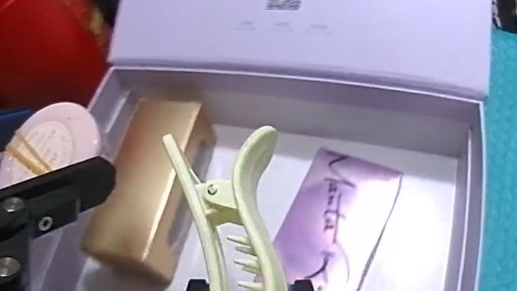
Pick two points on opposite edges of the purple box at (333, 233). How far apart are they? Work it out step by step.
True size: about 5.1 cm
Edge pixels: (285, 214), (376, 251)
Apparent size = sqrt((376 - 285)^2 + (251 - 214)^2) = 98 px
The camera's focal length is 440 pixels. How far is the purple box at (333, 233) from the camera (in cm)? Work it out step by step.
Distance = focal length * true size / apparent size = 440 * 5.1 / 98 = 22.9 cm
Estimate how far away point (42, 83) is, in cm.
25.8
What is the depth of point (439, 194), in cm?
22.9
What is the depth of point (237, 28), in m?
0.230
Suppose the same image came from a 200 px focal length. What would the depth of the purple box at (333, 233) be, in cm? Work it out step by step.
Distance = focal length * true size / apparent size = 200 * 5.1 / 98 = 10.4 cm
